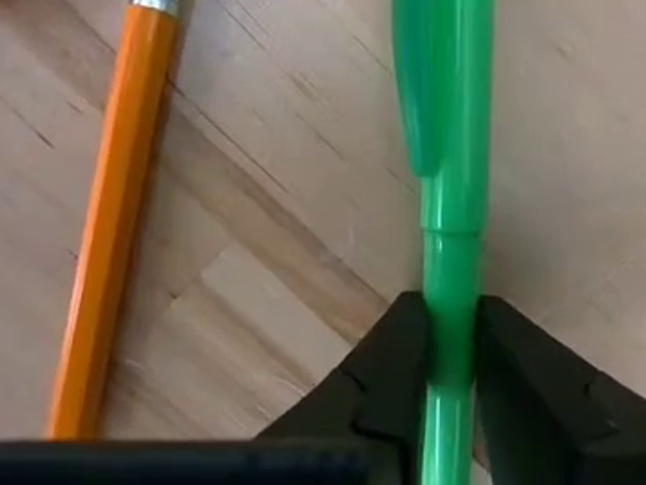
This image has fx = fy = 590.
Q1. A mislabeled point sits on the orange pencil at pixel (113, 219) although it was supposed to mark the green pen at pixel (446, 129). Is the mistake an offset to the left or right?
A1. left

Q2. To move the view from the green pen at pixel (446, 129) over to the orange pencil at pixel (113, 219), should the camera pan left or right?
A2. left

